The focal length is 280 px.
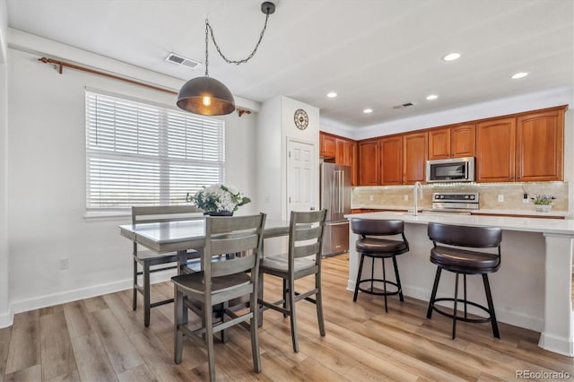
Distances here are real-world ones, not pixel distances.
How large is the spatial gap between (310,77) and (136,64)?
2052 mm

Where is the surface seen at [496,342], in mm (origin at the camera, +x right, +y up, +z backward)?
(1565, -1129, -2064)

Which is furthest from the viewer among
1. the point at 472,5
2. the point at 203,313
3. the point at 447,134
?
the point at 447,134

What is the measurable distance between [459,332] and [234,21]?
3.17 metres

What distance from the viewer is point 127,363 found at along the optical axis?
5.88 ft

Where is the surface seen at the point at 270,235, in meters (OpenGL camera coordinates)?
(-0.13, -0.35, -2.15)

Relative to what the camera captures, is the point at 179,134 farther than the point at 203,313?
Yes

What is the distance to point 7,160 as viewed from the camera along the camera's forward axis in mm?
2498

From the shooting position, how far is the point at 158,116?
354 cm

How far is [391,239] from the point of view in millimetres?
2996

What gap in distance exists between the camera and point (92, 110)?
3.04 metres

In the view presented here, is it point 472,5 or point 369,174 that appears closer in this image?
point 472,5

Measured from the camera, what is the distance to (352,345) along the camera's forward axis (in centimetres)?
201

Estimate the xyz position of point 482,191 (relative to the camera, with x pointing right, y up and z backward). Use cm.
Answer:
(341, -1, -481)

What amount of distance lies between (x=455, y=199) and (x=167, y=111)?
4892 mm

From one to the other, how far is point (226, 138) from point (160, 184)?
1182 millimetres

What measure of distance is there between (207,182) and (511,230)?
348cm

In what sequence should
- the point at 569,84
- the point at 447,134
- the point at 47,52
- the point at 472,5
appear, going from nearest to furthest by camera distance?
the point at 472,5 < the point at 47,52 < the point at 569,84 < the point at 447,134

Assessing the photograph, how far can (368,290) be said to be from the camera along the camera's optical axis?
3.14 metres

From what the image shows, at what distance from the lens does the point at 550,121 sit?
3.96 meters

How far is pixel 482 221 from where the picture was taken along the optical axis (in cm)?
239

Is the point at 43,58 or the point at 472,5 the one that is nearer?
the point at 472,5

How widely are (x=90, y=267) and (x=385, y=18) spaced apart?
12.5 feet
